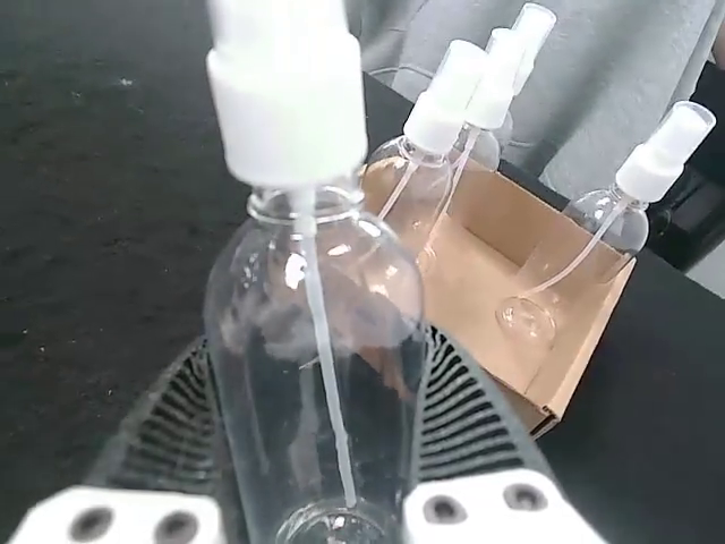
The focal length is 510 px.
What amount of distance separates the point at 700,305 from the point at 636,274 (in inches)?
2.03

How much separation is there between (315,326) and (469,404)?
3.4cm

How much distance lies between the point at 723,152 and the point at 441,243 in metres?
1.209

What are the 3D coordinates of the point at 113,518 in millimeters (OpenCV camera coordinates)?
(-35, 36, 74)

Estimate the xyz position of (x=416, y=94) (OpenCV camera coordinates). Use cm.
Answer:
(7.5, -21.3, 64.2)

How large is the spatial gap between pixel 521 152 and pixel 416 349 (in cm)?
56.7

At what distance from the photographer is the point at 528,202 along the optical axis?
33.4 cm

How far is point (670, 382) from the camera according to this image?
0.319 metres

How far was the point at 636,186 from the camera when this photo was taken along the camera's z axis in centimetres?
24.2

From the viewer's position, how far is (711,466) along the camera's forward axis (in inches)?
11.06

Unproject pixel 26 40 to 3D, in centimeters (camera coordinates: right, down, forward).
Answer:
(-24.8, -17.0, 38.7)

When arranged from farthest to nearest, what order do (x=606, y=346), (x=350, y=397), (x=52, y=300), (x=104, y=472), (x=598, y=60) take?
(x=598, y=60) > (x=606, y=346) > (x=52, y=300) > (x=350, y=397) > (x=104, y=472)

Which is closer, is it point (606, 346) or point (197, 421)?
point (197, 421)

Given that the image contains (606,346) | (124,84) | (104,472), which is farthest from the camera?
(124,84)

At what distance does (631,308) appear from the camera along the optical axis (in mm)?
362

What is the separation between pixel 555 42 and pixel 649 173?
375mm

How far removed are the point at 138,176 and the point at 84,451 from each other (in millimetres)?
174

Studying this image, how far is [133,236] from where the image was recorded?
28.1cm

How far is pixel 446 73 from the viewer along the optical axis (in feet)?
0.676

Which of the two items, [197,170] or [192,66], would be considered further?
[192,66]

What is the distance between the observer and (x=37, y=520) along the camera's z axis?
7.2 centimetres

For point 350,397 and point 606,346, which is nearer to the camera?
point 350,397

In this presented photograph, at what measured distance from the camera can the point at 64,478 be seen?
0.621ft
